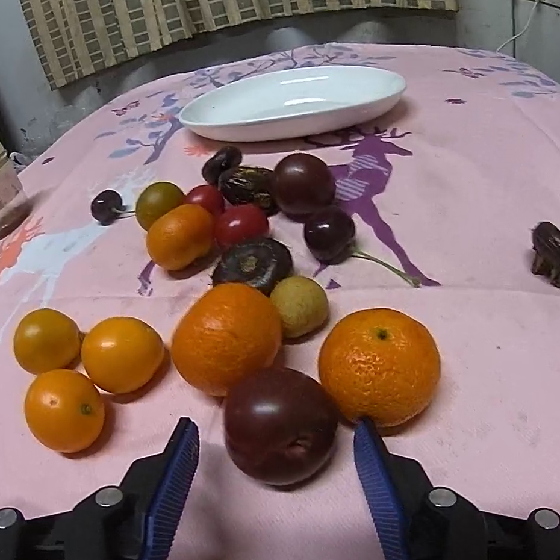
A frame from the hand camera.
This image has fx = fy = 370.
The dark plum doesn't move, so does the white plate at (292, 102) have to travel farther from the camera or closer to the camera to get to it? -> Closer
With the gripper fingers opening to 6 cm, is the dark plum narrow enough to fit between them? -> Yes
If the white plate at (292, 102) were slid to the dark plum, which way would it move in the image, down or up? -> Down
